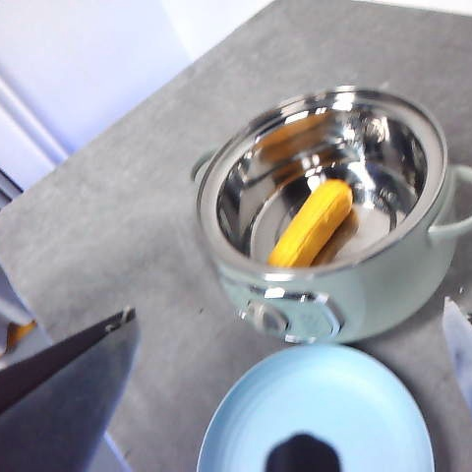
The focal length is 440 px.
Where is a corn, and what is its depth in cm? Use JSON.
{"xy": [313, 224], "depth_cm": 44.2}
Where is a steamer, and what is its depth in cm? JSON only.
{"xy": [367, 275], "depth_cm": 34.8}
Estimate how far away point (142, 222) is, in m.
0.650
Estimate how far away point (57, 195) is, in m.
0.757
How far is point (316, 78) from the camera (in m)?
0.751
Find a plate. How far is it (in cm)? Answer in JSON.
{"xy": [318, 413], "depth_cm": 40.2}
